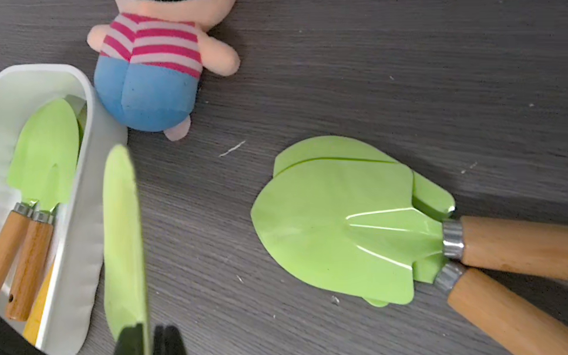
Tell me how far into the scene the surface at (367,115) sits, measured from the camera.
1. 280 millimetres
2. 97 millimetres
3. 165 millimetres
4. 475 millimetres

1

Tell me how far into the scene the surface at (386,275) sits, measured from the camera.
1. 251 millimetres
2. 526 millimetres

1

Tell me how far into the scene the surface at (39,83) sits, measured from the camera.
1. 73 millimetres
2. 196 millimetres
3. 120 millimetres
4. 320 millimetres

4

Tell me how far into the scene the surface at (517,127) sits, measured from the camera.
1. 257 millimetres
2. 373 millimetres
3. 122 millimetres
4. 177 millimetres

1

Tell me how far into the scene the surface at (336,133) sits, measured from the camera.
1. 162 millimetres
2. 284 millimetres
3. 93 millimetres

2

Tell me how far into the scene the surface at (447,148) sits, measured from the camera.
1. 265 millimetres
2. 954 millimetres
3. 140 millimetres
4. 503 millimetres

1

